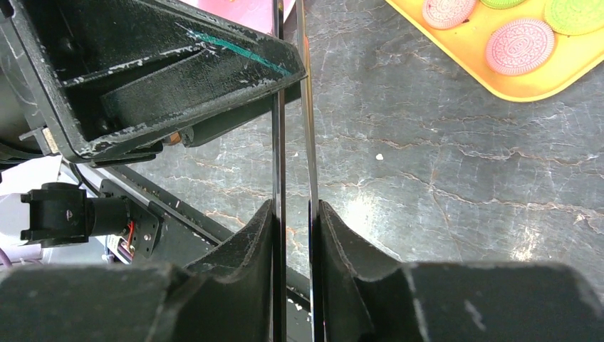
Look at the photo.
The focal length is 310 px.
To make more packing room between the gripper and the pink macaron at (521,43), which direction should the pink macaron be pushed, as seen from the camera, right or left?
Right.

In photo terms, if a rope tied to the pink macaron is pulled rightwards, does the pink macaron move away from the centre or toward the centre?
Away from the centre.

